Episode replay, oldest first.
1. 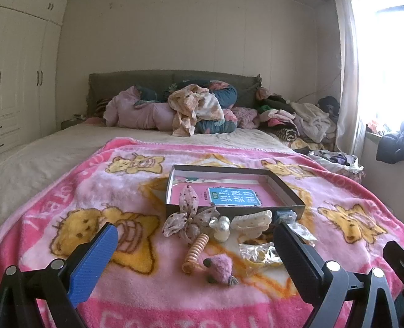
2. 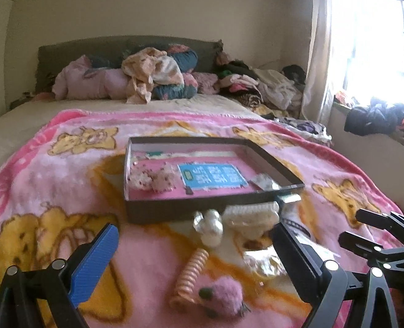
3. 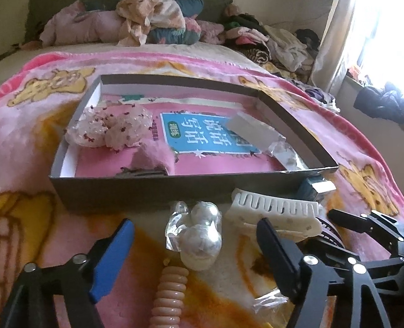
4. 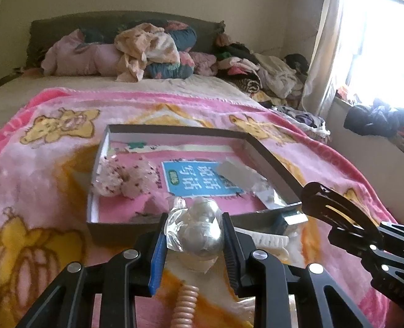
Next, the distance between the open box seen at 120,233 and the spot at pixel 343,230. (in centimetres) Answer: 21
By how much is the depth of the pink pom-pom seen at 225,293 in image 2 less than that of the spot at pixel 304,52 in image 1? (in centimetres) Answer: 197
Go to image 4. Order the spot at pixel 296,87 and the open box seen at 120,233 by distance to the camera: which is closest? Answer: open box seen at 120,233
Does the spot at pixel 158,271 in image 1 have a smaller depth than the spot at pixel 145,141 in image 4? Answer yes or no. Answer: yes
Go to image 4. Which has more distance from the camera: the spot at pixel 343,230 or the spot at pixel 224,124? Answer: spot at pixel 224,124
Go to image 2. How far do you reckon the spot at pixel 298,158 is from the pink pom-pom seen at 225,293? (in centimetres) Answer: 49
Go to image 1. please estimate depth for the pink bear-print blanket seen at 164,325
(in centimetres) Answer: 16
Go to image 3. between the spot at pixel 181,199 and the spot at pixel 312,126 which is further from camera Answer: spot at pixel 312,126
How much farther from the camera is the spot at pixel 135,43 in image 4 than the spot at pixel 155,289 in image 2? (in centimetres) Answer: 74
